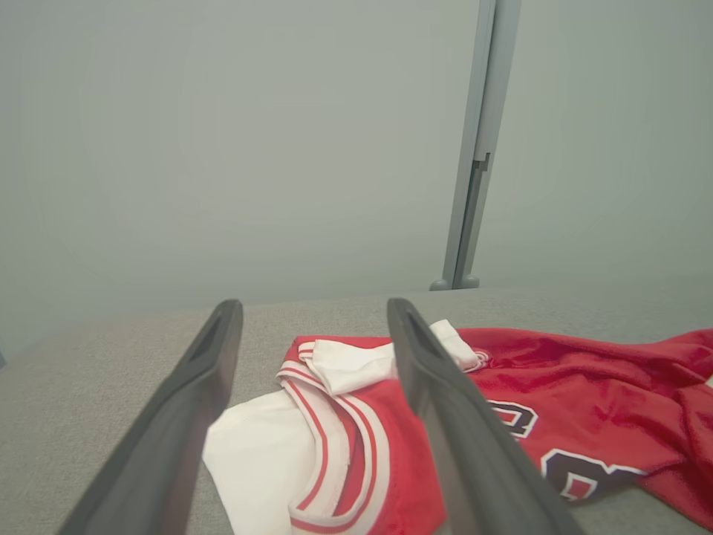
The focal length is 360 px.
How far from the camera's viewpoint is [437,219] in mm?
750

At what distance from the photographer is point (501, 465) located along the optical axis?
61 millimetres

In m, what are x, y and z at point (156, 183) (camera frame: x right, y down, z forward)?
(-0.345, -0.145, 0.599)

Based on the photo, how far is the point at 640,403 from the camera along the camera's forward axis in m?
0.259

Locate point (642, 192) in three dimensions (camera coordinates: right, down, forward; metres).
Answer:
(0.606, -0.158, 0.819)

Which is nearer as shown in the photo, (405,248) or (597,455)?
(597,455)

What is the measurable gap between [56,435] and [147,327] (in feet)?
0.539

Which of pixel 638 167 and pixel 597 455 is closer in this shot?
pixel 597 455

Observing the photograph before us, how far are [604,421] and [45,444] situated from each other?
16.21 inches

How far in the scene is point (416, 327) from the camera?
0.096 m

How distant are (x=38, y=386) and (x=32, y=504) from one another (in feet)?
0.481

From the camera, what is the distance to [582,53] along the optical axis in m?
0.684

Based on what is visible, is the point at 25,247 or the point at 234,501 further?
the point at 25,247

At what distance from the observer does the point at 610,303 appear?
476 millimetres

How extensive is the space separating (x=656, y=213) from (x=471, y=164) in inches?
18.05

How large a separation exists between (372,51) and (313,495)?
0.638 m

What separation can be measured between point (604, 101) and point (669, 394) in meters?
0.653

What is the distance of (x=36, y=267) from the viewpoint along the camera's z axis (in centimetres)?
59.5

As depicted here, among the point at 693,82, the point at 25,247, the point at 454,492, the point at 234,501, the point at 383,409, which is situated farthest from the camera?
the point at 693,82

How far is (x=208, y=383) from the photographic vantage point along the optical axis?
0.075 meters

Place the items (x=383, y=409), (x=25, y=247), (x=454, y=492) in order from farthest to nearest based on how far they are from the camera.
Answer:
1. (x=25, y=247)
2. (x=383, y=409)
3. (x=454, y=492)

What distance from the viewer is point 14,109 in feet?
1.653

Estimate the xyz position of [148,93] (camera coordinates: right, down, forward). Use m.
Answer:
(-0.328, -0.275, 0.548)
